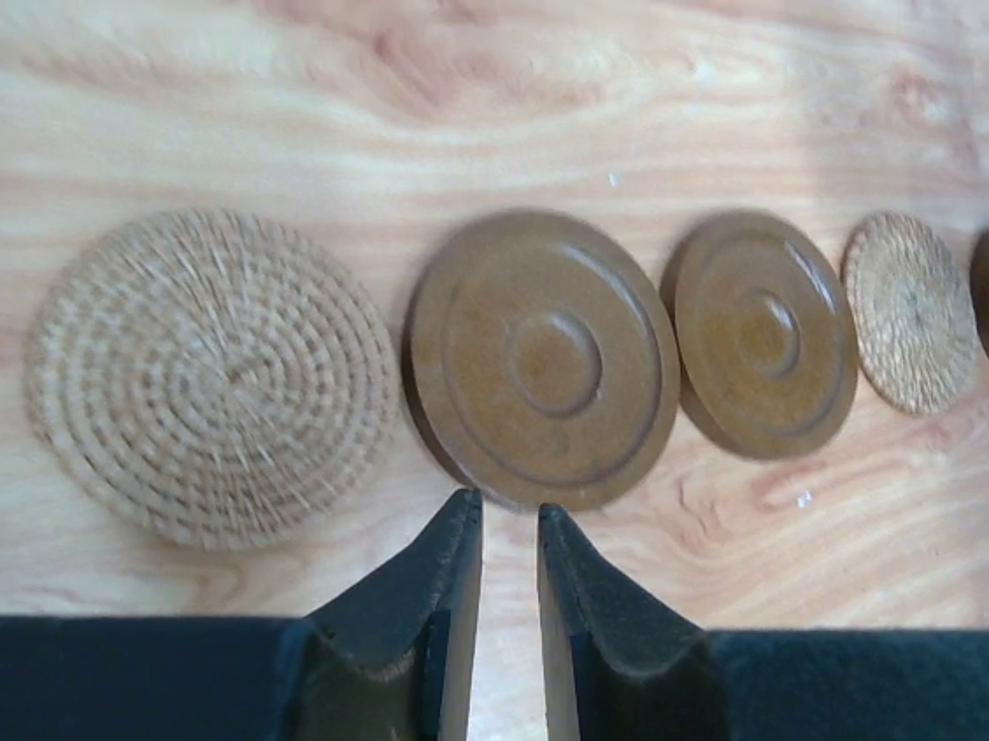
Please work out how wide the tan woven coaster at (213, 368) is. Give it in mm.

97 mm

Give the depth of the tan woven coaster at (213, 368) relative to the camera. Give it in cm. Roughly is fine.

Looks like 20 cm.

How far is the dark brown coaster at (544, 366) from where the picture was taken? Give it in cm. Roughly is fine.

Estimated at 24 cm.

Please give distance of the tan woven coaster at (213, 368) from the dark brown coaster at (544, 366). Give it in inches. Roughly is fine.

4 in

